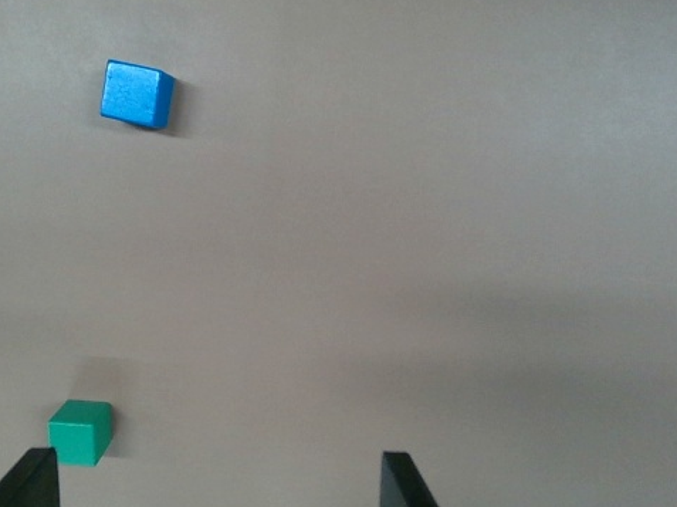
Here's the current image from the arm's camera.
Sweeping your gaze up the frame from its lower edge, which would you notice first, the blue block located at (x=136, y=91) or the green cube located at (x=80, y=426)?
the green cube
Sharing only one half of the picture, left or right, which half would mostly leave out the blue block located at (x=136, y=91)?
right
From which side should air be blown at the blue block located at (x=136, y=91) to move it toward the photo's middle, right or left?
left
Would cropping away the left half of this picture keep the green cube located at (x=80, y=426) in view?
no
